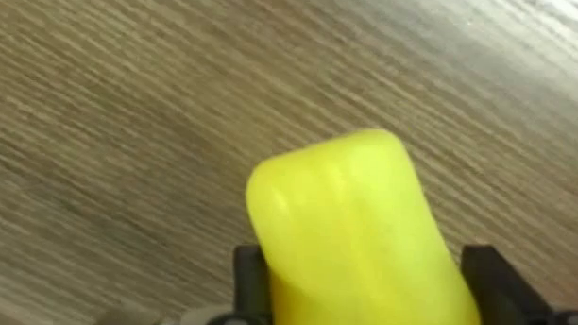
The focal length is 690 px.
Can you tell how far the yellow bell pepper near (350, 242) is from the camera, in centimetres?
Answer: 15.4 centimetres.
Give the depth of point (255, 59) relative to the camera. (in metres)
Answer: 0.240 metres.
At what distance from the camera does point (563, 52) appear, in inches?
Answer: 9.8 inches.
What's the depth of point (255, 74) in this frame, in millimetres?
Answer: 241 millimetres.
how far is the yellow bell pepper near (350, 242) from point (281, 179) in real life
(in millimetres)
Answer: 22 millimetres.
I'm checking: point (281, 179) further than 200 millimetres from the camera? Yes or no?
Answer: No.
